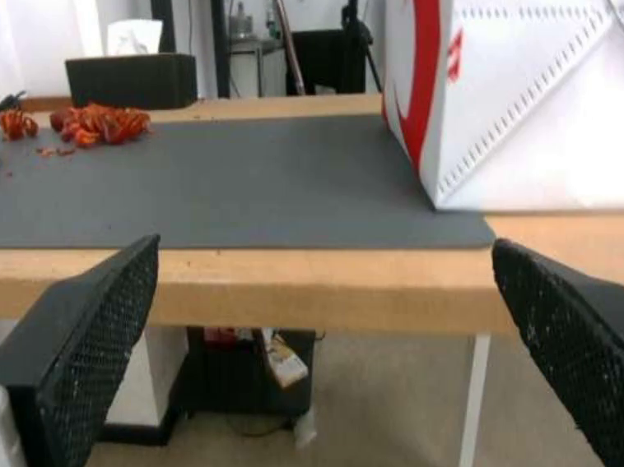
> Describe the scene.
A wooden-edged table with a dark grey mat holds reddish-orange scraps that look like crayfish shells, a black tissue box and a large red-and-white bag or container. Two black gripper fingers frame the view from the sides. Under the table is a black bin with some trash in it, and more equipment stands in the background.
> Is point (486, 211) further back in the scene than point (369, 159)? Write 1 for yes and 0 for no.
0
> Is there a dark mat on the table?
Yes, there is.
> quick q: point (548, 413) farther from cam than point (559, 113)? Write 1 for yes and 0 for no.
1
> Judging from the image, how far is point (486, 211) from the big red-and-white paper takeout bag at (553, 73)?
7.1 cm
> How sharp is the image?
Somewhat soft and slightly blurry.
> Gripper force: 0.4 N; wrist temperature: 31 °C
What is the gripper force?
The gripper force is 0.4 N.
